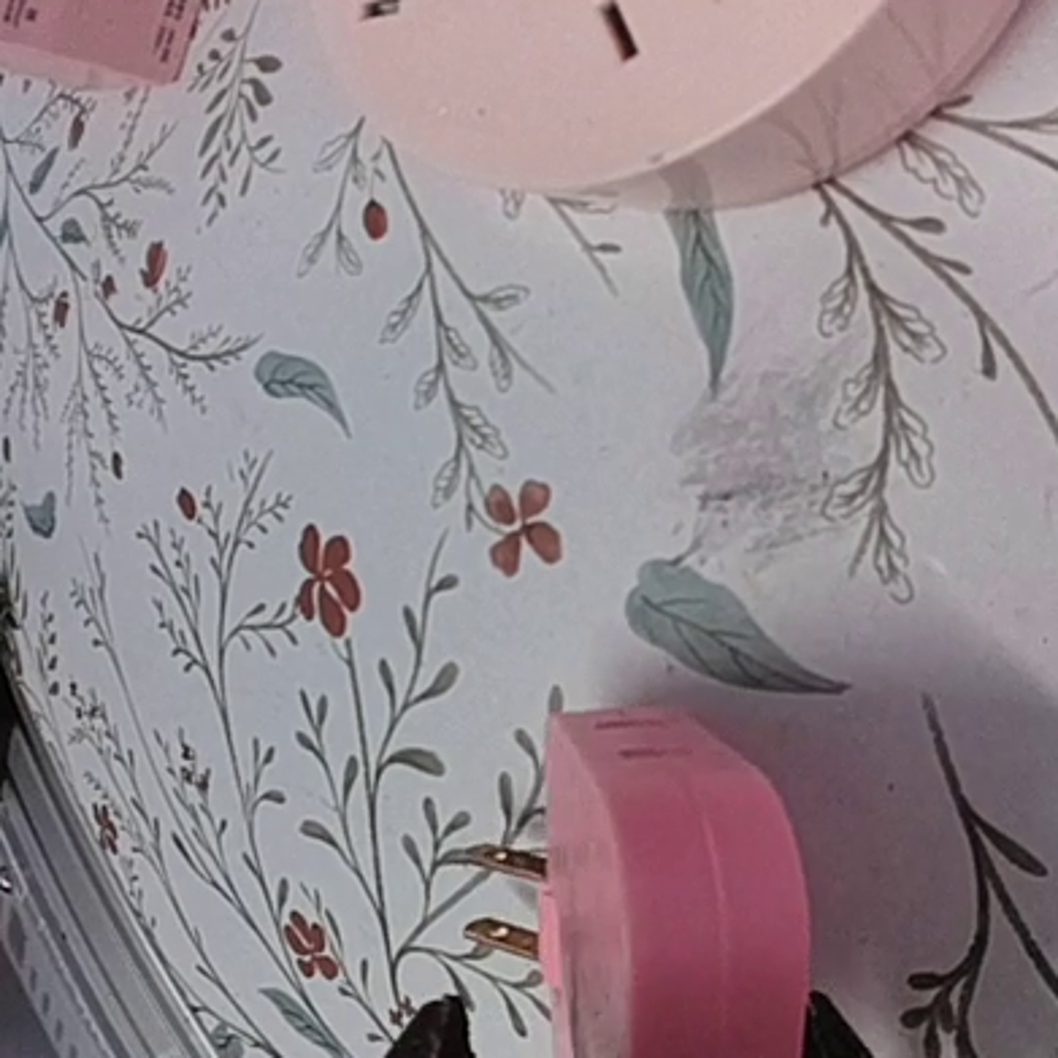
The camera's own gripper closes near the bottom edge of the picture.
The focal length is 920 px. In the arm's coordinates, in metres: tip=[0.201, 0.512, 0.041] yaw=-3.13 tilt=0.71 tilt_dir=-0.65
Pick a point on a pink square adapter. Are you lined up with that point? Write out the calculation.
Pink square adapter: at (675, 910)
Where the gripper would land if lowered vertically: (622, 1038)
Gap right in the picture ~ 0.016 m
Gap up in the picture ~ 0.025 m
Picture right, in the arm's axes = (cos(yaw), sin(yaw)) = (cos(-3.13), sin(-3.13)) = (-1.000, -0.012)
Picture up, in the arm's axes = (-sin(yaw), cos(yaw)) = (0.012, -1.000)
Move = gap right * picture right + gap up * picture up = 0.016 * (-1.000, -0.012) + 0.025 * (0.012, -1.000) = (-0.016, -0.025) m
Target = tip + move = (0.201, 0.512) + (-0.016, -0.025) = (0.185, 0.487) m
Length of the move = sqrt((-0.016)**2 + (-0.025)**2) = 0.030 m
Lined up (within 0.02 m)? 0.030 >= 0.02, so no
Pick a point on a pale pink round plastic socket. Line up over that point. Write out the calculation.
Pale pink round plastic socket: at (656, 63)
Where the gripper would land if lowered vertically: (622, 1038)
Gap right in the picture ~ 0.008 m
Gap up in the picture ~ 0.103 m
Picture right, in the arm's axes = (cos(yaw), sin(yaw)) = (cos(-3.13), sin(-3.13)) = (-1.000, -0.012)
Picture up, in the arm's axes = (-sin(yaw), cos(yaw)) = (0.012, -1.000)
Move = gap right * picture right + gap up * picture up = 0.008 * (-1.000, -0.012) + 0.103 * (0.012, -1.000) = (-0.007, -0.103) m
Target = tip + move = (0.201, 0.512) + (-0.007, -0.103) = (0.194, 0.409) m
Length of the move = sqrt((-0.007)**2 + (-0.103)**2) = 0.103 m
Lined up before moving (within 0.02 m)? 0.103 >= 0.02, so no
